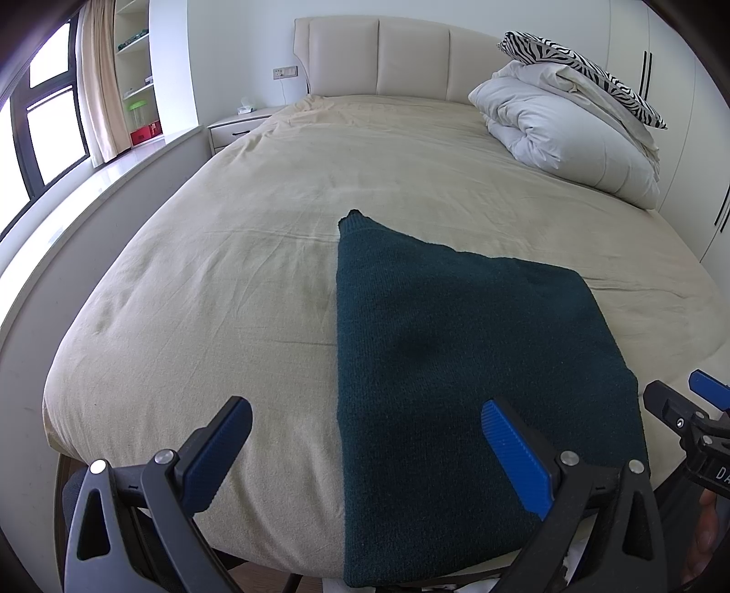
Q: between the dark green knit garment at (461, 365) and the nightstand at (237, 126) which is further from camera
A: the nightstand
Q: Judging by depth only, is the white duvet at (570, 132) nearer to the viewer than the beige bed sheet at (219, 292)? True or false?
A: false
Q: How far from the camera would you say the surface at (429, 88) is? No need to be exact.
A: 1245 mm
Q: Which would the camera see as farther away: the surface at (362, 189) or the surface at (301, 325)?
A: the surface at (362, 189)
